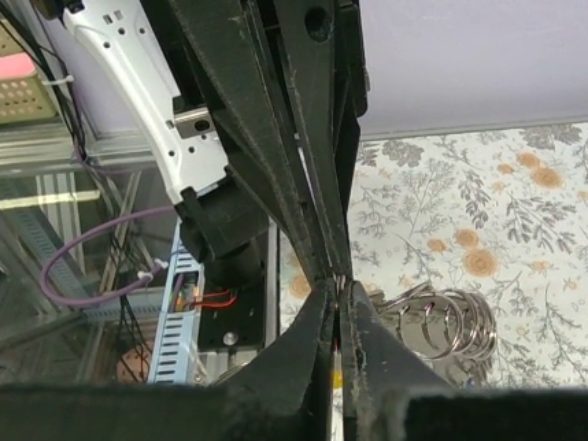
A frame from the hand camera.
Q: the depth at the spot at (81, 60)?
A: 77.0cm
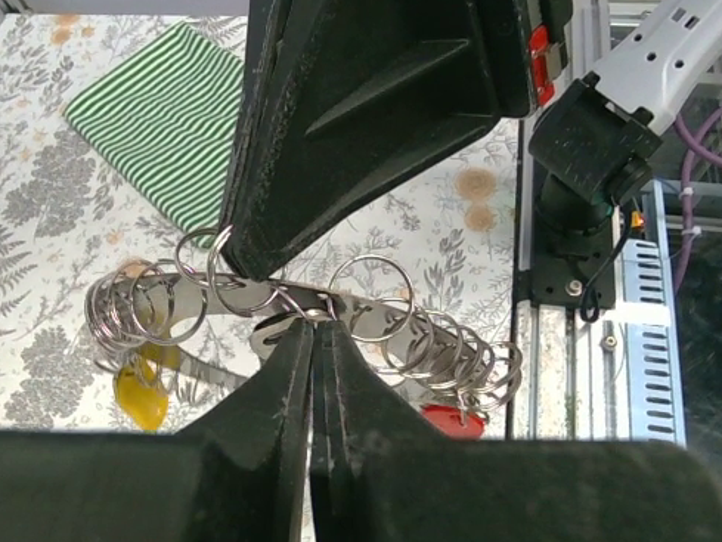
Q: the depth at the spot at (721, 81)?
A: 64.8cm
